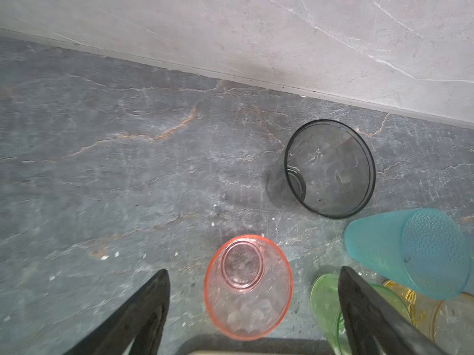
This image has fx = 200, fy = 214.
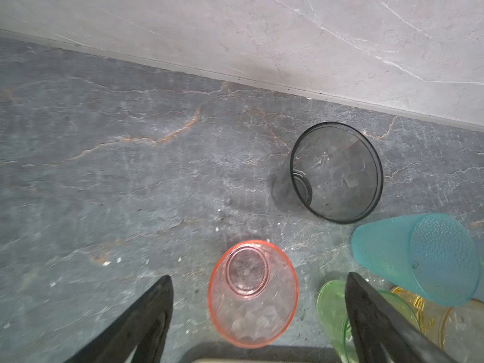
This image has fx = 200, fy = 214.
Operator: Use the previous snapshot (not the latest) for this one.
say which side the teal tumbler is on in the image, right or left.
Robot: Right
